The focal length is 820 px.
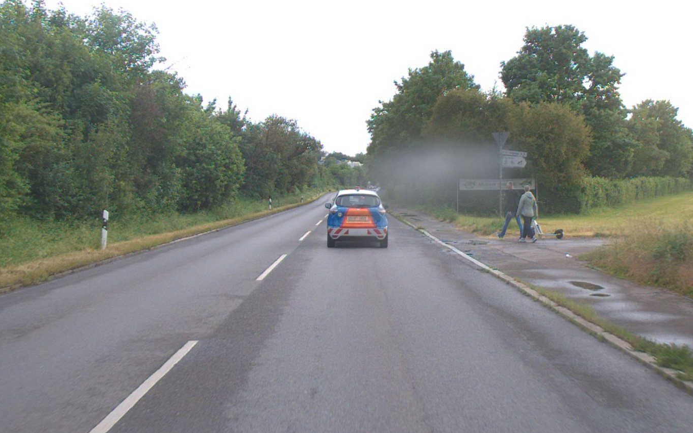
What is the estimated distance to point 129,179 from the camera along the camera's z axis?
37.0m

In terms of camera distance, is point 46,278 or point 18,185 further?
point 18,185

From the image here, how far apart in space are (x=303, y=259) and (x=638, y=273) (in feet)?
24.6

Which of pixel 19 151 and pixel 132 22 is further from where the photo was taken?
pixel 132 22

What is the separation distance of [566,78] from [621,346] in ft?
220

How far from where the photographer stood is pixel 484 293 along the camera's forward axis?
1250cm

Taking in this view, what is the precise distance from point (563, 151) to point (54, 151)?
1227 inches

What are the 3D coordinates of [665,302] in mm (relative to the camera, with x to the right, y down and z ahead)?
(4278, 1100, 10939)

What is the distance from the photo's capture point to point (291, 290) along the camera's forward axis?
12644mm

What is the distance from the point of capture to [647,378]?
22.4 ft

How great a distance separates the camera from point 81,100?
3307 cm

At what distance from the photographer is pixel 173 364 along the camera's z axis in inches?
287

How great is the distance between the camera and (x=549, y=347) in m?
8.14

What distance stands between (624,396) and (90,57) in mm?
31974

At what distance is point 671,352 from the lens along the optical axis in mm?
7298

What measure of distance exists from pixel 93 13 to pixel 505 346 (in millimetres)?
36988

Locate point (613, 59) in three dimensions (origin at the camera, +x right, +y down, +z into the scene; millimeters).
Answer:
(22541, -12617, 68447)

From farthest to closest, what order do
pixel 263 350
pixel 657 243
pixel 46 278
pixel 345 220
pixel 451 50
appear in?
pixel 451 50, pixel 345 220, pixel 46 278, pixel 657 243, pixel 263 350

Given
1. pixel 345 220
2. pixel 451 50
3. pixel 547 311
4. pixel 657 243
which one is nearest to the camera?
pixel 547 311

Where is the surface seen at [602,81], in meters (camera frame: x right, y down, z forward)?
(21.26, -10.64, 67.38)

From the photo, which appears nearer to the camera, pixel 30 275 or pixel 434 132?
pixel 30 275

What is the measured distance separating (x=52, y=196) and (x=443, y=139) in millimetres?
28694

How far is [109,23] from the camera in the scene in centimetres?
4063
